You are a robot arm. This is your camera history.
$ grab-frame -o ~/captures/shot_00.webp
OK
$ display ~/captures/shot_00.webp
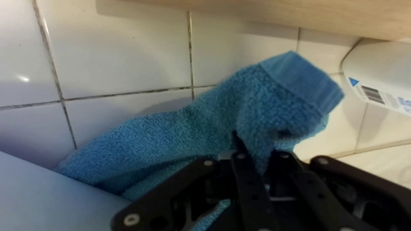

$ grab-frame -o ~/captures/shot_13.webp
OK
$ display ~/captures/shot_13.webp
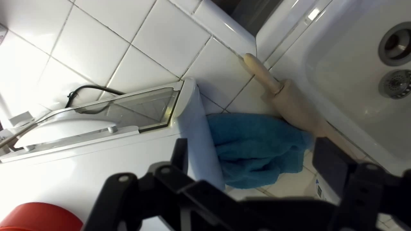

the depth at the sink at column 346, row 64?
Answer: 462 mm
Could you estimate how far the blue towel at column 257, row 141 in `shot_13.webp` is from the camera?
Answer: 505 mm
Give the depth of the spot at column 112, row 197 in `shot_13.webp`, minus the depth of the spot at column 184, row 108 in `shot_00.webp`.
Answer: -115 mm
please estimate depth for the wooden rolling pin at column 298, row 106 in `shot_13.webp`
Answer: 434 mm
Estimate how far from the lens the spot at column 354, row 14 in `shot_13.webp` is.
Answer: 422 mm
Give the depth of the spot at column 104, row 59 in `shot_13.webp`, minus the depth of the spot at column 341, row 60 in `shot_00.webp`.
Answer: 191 mm
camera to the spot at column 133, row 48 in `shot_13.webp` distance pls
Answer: 446 mm
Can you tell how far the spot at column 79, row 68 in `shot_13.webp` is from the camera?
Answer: 465 mm
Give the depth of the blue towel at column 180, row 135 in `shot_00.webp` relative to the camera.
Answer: 204 mm
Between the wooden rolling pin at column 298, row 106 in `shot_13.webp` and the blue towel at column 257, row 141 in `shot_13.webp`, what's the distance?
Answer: 119 mm
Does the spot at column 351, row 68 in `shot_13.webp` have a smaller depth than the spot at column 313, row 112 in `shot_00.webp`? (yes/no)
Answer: No
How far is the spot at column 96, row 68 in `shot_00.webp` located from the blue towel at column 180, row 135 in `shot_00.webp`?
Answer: 89 mm
